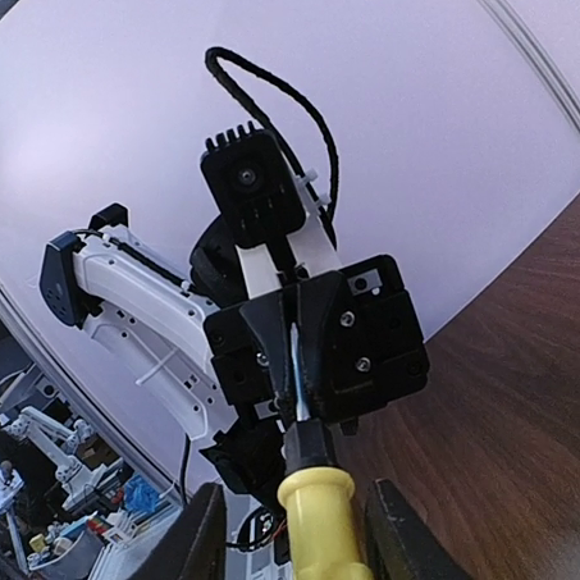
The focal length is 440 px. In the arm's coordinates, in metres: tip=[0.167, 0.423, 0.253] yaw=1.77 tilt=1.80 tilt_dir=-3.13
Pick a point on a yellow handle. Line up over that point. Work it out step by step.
Yellow handle: pixel (322, 529)
Where the gripper would land: (296, 502)
Error right in the image: about 0.005 m
Error up in the image: about -0.012 m
Image right, in the arm's axes = (cos(yaw), sin(yaw)) = (cos(1.77), sin(1.77)) = (-0.198, 0.980)
Image up, in the arm's axes = (-sin(yaw), cos(yaw)) = (-0.980, -0.198)
Move = error right * image right + error up * image up = 0.005 * (-0.198, 0.980) + (-0.012) * (-0.980, -0.198) = (0.011, 0.007) m
Target = tip + move = (0.167, 0.423) + (0.011, 0.007) = (0.178, 0.430) m
Length of the move = sqrt(0.011^2 + 0.007^2) = 0.013 m
Lined up before moving (within 0.02 m)? 0.013 < 0.02, so yes
